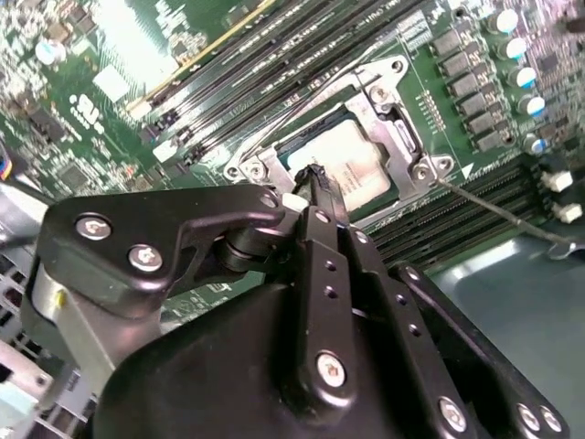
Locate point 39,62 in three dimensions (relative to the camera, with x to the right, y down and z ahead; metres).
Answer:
(-0.118, -0.072, 0.168)

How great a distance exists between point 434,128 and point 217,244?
126mm

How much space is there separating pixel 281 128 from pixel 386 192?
6.3 centimetres

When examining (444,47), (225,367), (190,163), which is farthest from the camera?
(190,163)

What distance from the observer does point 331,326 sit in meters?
0.074

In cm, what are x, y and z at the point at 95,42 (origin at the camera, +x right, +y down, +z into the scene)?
(-8.9, -7.9, 16.3)

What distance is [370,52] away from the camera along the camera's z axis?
16.1 cm

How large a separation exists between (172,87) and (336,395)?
154 mm

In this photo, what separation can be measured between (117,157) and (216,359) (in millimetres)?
157

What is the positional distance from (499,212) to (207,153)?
0.159 meters

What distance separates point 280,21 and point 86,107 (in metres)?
0.103

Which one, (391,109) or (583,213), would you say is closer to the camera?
(391,109)

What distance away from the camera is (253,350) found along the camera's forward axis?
0.071 metres

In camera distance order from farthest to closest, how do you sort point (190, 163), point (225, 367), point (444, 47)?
point (190, 163), point (444, 47), point (225, 367)

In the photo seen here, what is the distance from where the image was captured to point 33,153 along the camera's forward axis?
7.44 inches

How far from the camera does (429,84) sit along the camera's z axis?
16.9cm

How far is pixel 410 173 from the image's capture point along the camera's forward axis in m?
0.185

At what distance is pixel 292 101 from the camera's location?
6.75 inches

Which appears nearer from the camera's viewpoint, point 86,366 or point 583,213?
point 86,366

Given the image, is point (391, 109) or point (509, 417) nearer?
point (509, 417)

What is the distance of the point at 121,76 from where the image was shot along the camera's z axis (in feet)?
0.556

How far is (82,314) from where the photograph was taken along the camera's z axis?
0.227ft

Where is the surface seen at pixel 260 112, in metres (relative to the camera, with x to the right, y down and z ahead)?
(-0.015, -0.050, 0.174)
